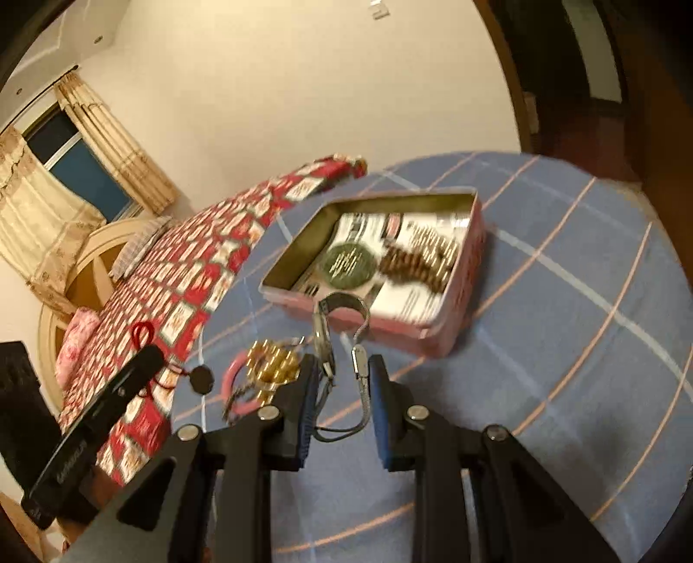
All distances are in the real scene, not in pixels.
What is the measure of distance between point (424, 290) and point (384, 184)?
0.22m

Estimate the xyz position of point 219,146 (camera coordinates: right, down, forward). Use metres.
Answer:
(-0.958, -1.210, 1.742)

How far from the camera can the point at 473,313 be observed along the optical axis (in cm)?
18.7

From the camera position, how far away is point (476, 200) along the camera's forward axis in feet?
0.64

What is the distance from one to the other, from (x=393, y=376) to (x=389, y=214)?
0.19 m

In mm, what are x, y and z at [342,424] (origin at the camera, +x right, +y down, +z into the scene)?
(3, 97, 185)

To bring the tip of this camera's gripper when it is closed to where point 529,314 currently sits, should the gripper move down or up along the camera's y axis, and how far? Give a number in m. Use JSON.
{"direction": "up", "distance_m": 0.023}

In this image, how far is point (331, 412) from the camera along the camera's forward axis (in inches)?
7.71

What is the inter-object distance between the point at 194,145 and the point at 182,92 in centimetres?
55.0

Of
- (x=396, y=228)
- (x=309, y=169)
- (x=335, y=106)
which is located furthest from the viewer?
(x=335, y=106)

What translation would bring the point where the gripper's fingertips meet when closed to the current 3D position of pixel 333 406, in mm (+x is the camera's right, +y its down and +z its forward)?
(-5, 51, 68)

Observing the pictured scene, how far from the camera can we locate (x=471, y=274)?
192 mm

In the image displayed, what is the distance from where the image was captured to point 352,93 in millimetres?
1102

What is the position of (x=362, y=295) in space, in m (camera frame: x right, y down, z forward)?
(0.023, -0.001, 0.257)

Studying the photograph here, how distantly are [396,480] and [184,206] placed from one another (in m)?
2.52

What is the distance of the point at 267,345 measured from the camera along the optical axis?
0.875 feet

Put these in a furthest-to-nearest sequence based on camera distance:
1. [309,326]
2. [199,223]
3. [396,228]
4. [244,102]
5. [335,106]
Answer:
[244,102] > [335,106] > [199,223] > [396,228] > [309,326]

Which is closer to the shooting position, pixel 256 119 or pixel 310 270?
pixel 310 270

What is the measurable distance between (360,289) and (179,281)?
0.51 metres

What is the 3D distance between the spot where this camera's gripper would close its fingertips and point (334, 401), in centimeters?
8.6

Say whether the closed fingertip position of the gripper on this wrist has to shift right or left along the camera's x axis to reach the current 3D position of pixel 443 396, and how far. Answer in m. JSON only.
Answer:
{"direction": "right", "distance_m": 0.070}

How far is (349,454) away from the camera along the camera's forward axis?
6.49 inches

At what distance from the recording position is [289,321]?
288 millimetres

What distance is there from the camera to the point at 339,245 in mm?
301

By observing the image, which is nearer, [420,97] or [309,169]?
[309,169]

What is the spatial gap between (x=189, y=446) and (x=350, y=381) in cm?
15.8

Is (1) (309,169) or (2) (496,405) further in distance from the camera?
(1) (309,169)
